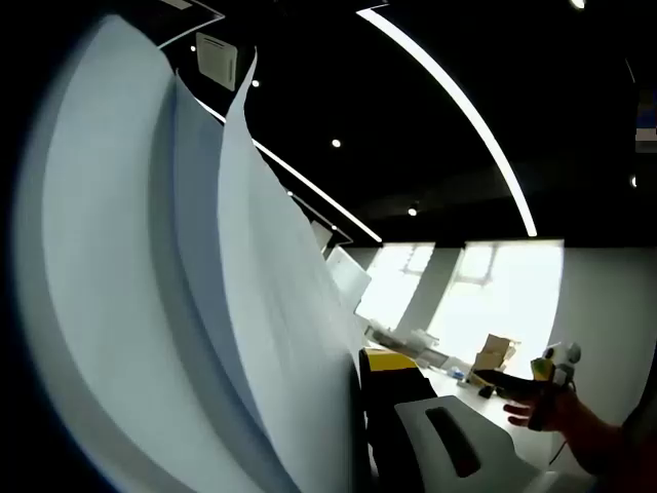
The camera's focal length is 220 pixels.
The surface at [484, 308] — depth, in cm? ~234.3 cm
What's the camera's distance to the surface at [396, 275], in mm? ~4210 mm
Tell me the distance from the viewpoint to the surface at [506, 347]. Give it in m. ~1.183 m
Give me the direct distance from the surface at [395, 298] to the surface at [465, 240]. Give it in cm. ~160.7 cm
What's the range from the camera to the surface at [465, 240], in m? ~3.257 m
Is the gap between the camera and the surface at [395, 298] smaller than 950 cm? yes
